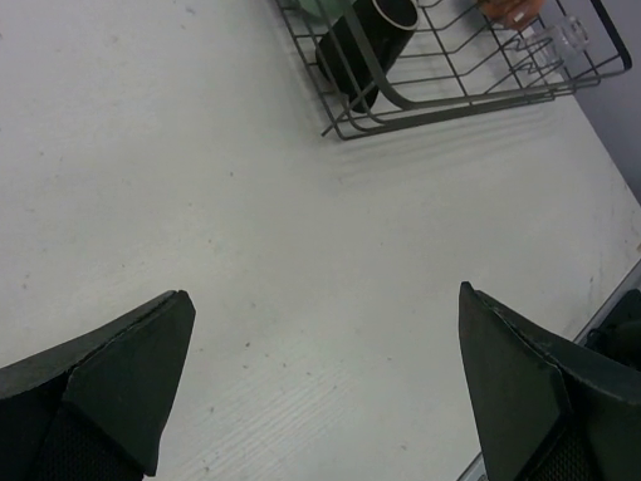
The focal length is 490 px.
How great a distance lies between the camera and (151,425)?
4.77 inches

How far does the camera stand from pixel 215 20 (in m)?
0.432

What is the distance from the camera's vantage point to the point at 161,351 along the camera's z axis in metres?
0.128

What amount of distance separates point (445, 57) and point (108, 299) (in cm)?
45.5

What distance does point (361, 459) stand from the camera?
36.4 centimetres

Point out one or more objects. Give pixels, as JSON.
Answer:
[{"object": "rack", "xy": [463, 101]}]

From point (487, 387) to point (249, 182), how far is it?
0.306 m

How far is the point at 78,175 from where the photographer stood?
336 mm

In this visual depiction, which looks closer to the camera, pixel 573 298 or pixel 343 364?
pixel 343 364

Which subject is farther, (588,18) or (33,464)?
(588,18)

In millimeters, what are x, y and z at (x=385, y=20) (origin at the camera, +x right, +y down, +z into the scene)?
(51, -174, 385)

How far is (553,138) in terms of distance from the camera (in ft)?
2.070

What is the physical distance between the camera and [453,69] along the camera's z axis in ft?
1.851

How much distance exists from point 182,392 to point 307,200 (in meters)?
0.181

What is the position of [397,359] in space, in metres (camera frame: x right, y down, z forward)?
(0.065, 0.100, 0.407)

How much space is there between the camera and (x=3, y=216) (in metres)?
0.307

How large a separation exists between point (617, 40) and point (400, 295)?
1.412 feet
